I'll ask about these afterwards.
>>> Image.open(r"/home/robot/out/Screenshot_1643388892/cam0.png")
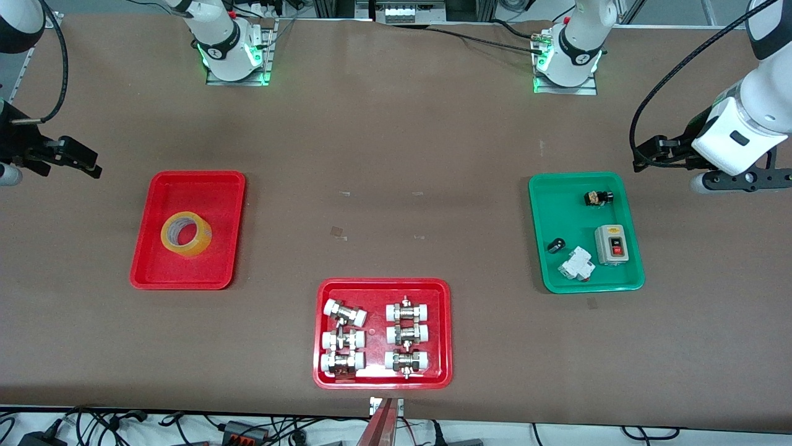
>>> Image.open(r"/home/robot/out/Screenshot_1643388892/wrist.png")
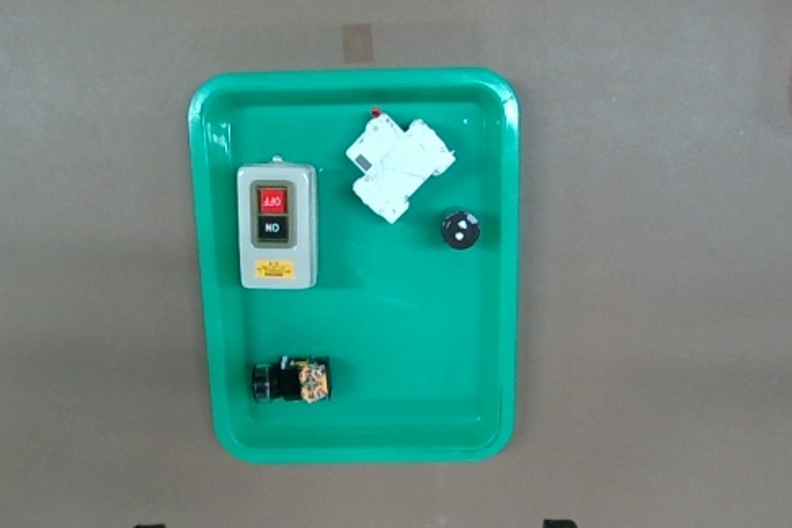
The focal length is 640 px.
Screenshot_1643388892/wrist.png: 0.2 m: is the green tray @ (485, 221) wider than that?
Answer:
Yes
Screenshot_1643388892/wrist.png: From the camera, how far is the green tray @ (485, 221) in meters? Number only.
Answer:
0.54
